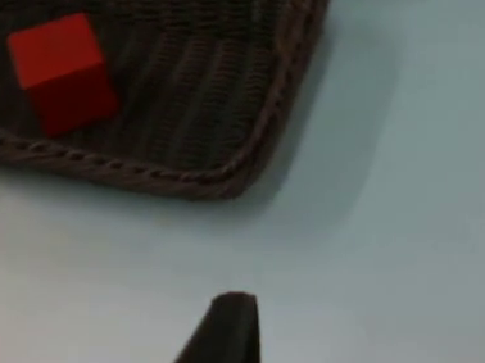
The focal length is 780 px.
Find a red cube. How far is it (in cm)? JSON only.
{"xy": [62, 72], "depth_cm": 47.1}
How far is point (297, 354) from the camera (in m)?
0.41
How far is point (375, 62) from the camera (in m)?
0.55
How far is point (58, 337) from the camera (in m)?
0.42
